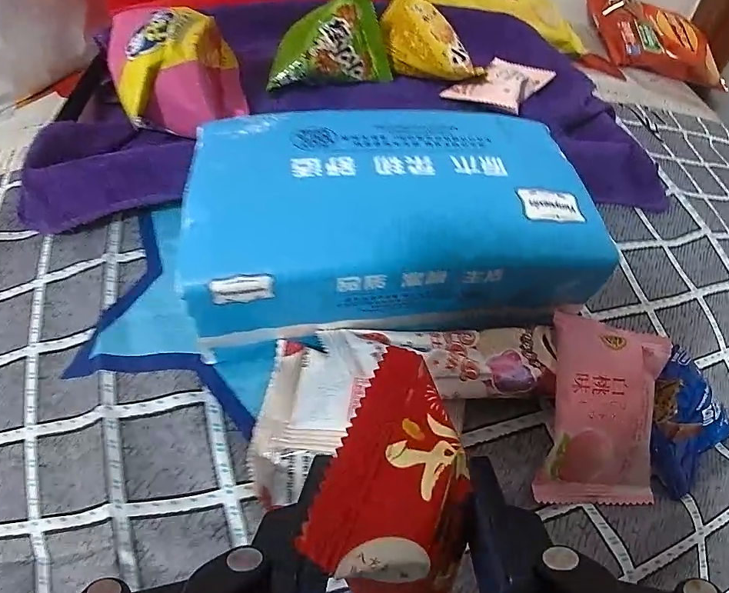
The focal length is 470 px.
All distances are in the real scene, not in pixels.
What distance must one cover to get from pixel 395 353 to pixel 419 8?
10.80 inches

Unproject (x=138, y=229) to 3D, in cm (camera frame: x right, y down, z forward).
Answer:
(-11.1, -3.5, 21.3)

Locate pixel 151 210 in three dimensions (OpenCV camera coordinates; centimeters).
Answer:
(-10.7, -4.5, 22.0)

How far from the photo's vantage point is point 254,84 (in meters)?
0.289

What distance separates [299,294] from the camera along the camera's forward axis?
0.145m

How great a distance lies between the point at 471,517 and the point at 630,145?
0.771 ft

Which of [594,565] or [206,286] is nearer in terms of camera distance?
[594,565]

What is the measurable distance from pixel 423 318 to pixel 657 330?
0.438 feet

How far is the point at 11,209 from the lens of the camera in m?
0.212

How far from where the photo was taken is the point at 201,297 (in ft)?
0.450

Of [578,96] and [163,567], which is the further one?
[578,96]

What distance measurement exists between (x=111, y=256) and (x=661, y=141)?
386 millimetres

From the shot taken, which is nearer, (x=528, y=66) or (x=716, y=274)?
(x=716, y=274)

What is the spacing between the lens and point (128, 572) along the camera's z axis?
0.126m

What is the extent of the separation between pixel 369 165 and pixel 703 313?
0.200 metres

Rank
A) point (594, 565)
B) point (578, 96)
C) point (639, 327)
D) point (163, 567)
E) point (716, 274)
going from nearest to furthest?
point (594, 565) < point (163, 567) < point (639, 327) < point (716, 274) < point (578, 96)

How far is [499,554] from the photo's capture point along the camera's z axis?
0.071 m

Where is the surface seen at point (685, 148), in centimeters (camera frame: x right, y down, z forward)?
(26.2, -13.2, 31.4)

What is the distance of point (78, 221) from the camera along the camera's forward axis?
0.200m

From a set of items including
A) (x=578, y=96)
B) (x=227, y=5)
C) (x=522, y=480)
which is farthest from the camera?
(x=227, y=5)

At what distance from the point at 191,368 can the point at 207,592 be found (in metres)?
0.122

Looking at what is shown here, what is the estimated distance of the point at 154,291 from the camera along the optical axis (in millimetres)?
194

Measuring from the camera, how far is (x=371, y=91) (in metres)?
0.292
